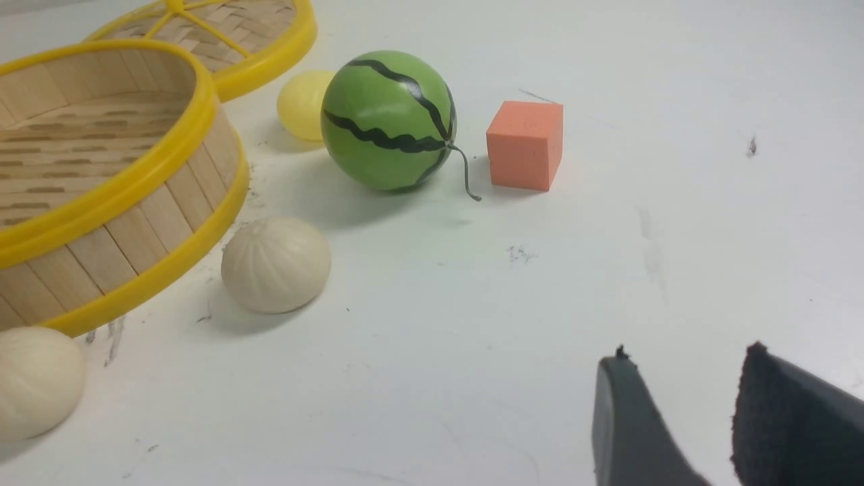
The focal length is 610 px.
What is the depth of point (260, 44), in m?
0.50
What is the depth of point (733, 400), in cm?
24.5
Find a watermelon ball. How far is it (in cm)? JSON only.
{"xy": [388, 109], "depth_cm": 31.7}
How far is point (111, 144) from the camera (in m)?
0.40
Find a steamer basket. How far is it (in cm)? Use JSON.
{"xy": [169, 179], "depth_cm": 31.9}
